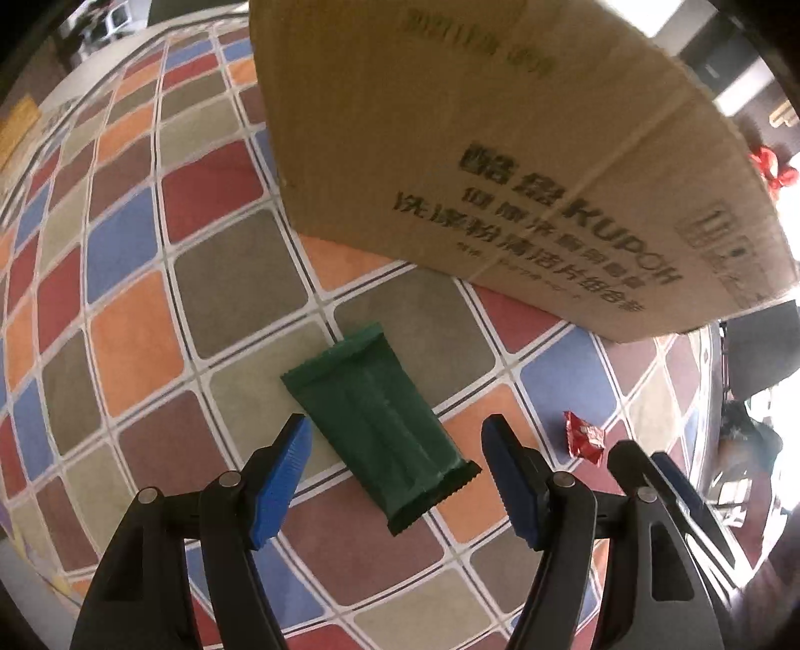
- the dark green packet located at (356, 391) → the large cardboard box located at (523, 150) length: 11.5 centimeters.
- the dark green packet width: 4.7 centimeters.
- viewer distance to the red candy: 14.3 centimeters.
